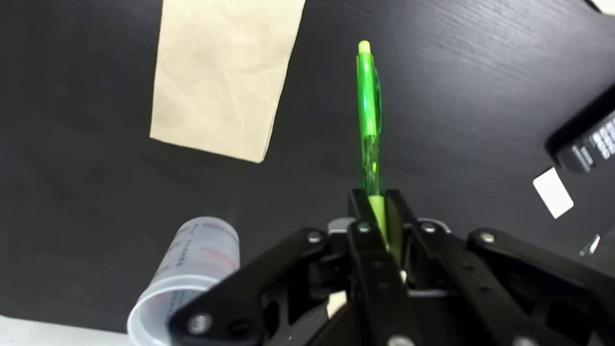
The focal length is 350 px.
depth from camera for the pen at pixel (368, 105)
In cm, please. 18.2cm
What distance is the point at (591, 263) from the camera at in cm? 48.3cm
The point at (364, 240) vs the point at (529, 58): is the first one farther from the camera? no
The point at (386, 208) closer than the point at (205, 217)? yes
I'd like the distance from the camera to the point at (86, 71). In cm, please. 29.1cm
Measure the pen at pixel (368, 105) to the point at (86, 71), straight line. In cm, please. 24.6cm
